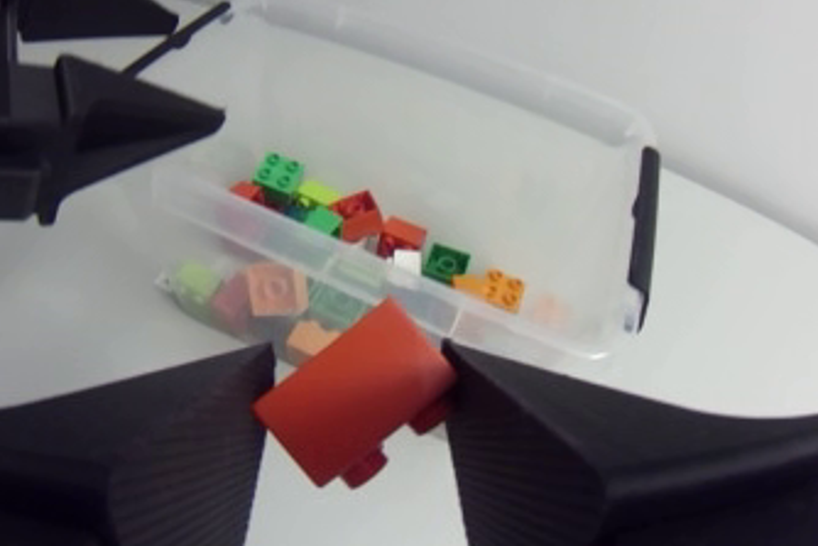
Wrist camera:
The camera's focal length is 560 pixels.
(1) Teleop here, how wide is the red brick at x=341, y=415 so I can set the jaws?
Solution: around 2.0cm
